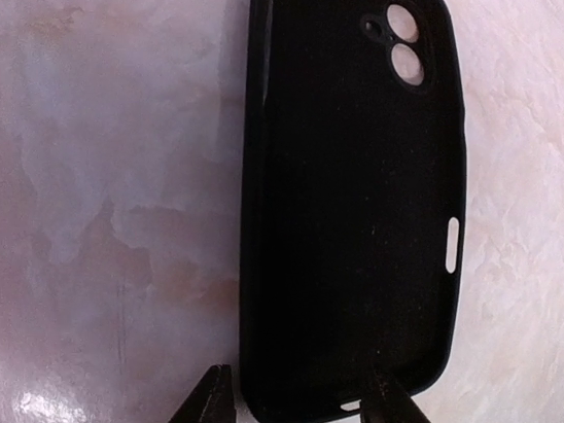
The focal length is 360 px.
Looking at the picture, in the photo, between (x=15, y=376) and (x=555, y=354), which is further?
(x=555, y=354)

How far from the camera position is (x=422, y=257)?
4.80 inches

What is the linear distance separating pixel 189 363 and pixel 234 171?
0.06m

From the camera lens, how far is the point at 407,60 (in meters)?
0.12

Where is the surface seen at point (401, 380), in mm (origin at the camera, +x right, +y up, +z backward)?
(44, -63, -121)

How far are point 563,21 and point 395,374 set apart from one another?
256mm

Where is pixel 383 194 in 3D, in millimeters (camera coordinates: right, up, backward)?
(33, 6, -115)

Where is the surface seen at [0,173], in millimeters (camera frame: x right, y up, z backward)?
(-74, 9, -76)

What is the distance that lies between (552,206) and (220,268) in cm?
17.6

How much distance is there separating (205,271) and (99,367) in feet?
0.14

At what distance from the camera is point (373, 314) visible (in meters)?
0.12

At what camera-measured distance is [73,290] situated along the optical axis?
3.29 inches

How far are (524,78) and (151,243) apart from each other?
187 millimetres

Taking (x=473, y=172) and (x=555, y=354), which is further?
(x=555, y=354)

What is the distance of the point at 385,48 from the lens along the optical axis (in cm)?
11.5

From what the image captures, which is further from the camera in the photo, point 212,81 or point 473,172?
point 473,172

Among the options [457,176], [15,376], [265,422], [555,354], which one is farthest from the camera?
[555,354]

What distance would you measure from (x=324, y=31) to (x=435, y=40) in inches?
2.01

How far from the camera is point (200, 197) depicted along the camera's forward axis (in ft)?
0.31

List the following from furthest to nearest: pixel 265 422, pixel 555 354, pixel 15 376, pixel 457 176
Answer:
pixel 555 354, pixel 457 176, pixel 265 422, pixel 15 376

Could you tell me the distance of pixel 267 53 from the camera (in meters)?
0.10

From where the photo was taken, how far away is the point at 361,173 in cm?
11.2

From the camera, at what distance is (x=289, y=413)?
0.344 feet
